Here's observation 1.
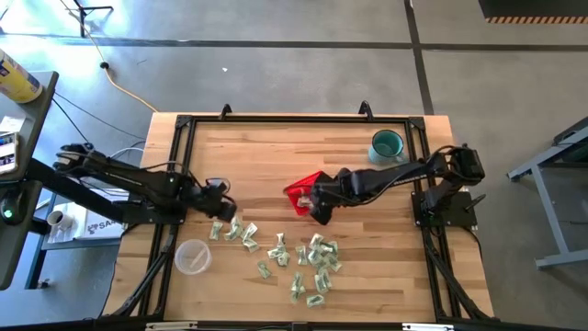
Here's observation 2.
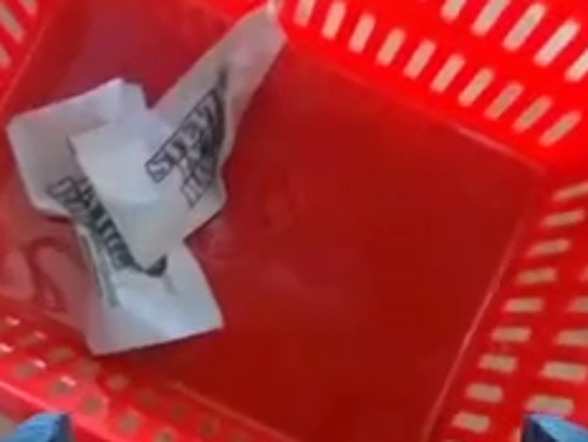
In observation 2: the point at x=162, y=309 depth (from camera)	17.9 centimeters
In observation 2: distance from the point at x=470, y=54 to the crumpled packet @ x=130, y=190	7.8 centimeters
